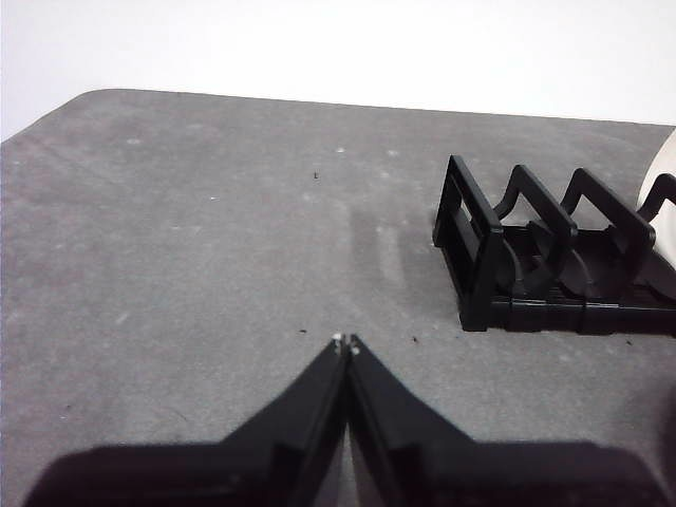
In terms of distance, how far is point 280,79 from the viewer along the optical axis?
740 mm

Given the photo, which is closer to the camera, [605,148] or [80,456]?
[80,456]

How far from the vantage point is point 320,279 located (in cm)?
35.7

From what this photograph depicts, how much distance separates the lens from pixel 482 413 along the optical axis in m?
0.266

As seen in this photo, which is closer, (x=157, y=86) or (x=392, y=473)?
(x=392, y=473)

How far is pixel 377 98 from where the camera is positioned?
2.502ft

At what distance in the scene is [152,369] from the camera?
10.76 inches

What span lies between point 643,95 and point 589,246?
1.685 feet

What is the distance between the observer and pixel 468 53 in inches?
28.75

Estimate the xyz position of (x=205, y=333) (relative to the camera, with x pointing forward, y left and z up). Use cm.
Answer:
(30.0, 8.8, -4.9)

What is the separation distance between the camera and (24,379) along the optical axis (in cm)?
26.1

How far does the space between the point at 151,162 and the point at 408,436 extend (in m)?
0.497

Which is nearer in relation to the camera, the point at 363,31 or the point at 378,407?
the point at 378,407

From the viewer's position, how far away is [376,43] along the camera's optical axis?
71.8cm

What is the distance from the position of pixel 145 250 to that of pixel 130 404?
149 millimetres

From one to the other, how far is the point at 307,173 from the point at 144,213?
175mm

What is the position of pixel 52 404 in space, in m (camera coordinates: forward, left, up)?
(0.249, 0.152, -0.078)

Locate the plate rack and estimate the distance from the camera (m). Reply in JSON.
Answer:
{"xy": [549, 264], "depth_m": 0.316}
